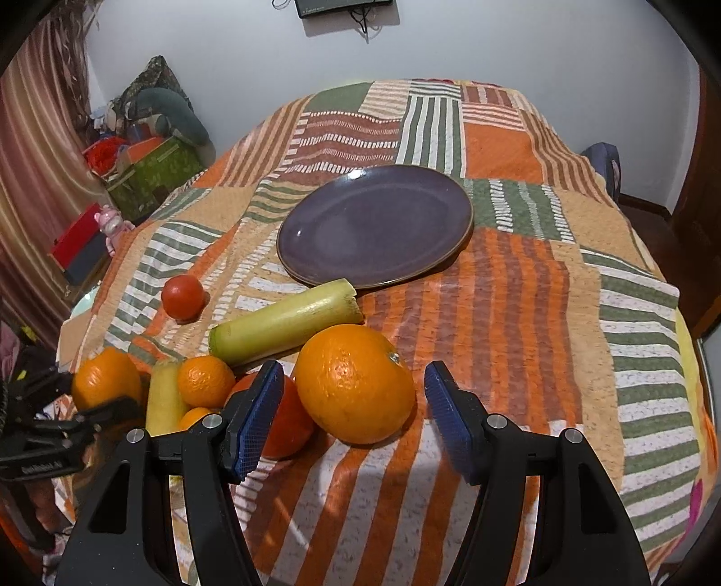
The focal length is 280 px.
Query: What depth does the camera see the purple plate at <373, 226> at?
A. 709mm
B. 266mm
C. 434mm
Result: B.
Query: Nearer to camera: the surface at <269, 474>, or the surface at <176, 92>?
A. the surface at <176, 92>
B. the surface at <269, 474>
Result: B.
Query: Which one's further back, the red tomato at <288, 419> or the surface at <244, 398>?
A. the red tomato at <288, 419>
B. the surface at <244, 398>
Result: A.
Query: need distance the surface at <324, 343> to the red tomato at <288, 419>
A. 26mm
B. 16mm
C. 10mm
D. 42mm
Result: D.
